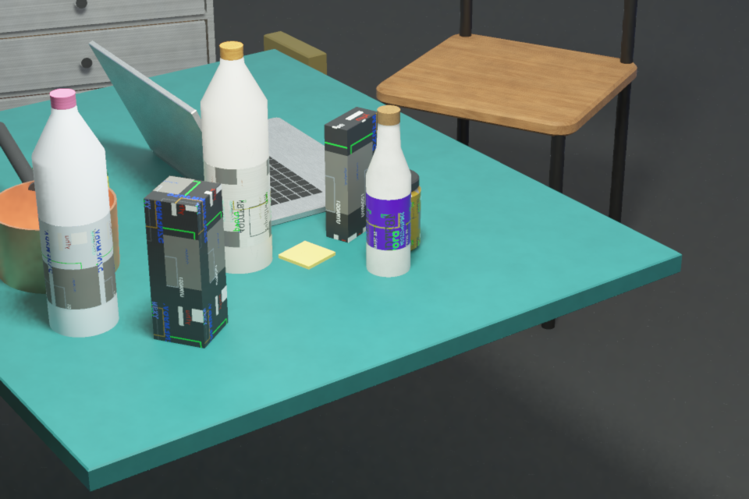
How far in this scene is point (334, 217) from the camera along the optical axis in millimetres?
2206

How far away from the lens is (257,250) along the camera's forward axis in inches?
83.52

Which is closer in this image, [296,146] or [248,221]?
[248,221]

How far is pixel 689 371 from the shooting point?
121.55 inches

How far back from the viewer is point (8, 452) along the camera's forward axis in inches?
111.63

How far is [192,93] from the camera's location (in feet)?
8.997

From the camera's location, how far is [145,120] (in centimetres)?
239.1

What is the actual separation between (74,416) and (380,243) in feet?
1.643

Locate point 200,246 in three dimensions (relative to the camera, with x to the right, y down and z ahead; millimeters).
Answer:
(-209, -3, 1886)

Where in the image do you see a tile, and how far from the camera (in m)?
(307, 255), 2.166 m

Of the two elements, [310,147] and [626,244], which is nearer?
[626,244]

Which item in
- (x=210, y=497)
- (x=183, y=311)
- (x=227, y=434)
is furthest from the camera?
(x=210, y=497)

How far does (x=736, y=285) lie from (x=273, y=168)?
138.9 cm

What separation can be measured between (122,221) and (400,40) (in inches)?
107.18

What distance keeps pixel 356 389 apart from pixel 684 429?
1.173 meters

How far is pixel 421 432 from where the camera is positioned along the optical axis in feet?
9.492

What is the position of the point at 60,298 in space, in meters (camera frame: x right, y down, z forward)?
(-0.392, 0.061, 1.951)

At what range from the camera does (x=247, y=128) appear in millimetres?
2037
